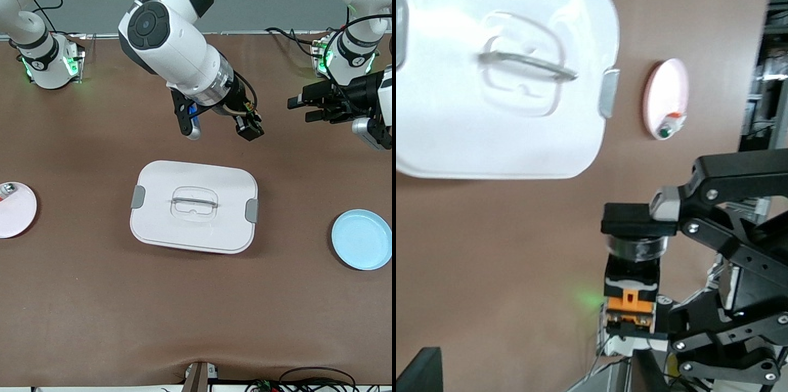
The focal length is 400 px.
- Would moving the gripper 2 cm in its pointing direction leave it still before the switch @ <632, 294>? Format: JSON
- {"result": true}
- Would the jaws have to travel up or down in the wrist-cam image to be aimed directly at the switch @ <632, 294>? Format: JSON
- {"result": "up"}
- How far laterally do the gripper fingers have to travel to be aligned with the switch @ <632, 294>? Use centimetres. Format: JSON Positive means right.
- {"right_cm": 4.7}
